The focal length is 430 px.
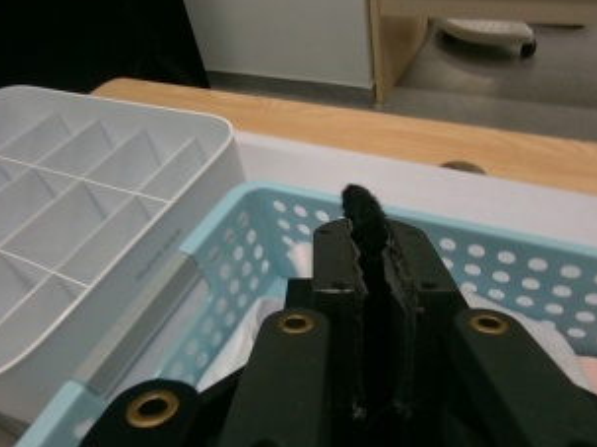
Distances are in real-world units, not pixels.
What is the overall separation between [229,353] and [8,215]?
240 mm

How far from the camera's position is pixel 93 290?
0.787 feet

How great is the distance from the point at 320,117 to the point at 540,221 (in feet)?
0.893

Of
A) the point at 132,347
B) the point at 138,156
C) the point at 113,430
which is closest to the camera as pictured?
the point at 113,430

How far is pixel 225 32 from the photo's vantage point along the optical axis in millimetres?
1633

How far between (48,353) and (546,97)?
161.2 centimetres

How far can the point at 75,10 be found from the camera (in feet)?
3.987

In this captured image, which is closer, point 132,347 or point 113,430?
point 113,430

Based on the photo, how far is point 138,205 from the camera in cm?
33.3

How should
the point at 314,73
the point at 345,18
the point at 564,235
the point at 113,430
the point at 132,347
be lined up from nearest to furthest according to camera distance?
the point at 113,430 → the point at 132,347 → the point at 564,235 → the point at 345,18 → the point at 314,73

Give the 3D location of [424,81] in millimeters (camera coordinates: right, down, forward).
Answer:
(484, -542, 1608)

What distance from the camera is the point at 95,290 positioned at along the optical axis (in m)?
0.241

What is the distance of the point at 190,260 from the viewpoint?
0.238 metres

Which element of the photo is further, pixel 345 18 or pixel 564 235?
pixel 345 18

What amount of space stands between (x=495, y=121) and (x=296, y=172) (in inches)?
47.00

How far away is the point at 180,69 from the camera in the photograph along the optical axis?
1.533m

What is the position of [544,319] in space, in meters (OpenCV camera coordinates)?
(0.137, 0.053, 0.226)

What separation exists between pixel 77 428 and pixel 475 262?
207 millimetres

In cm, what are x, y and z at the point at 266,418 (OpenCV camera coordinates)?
(-0.4, 2.4, 5.2)

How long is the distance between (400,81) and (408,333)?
170.5cm

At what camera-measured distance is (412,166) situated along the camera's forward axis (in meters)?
0.383

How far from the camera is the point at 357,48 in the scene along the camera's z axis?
1.441 m

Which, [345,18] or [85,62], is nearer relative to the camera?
[85,62]
